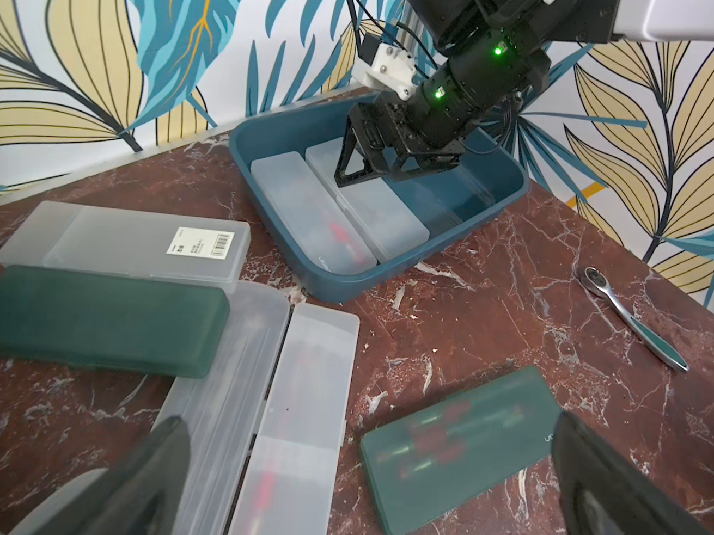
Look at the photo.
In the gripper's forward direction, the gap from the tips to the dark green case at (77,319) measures 7 inches.
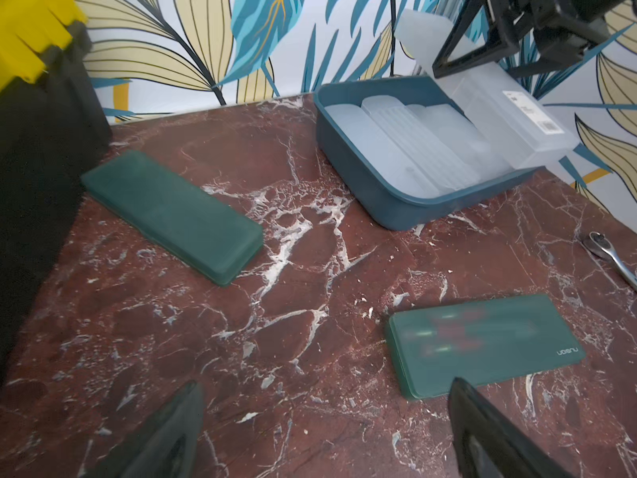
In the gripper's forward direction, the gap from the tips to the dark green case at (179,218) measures 8 inches.
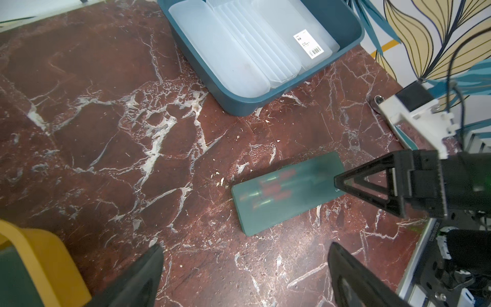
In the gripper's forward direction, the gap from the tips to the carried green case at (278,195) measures 6 inches.
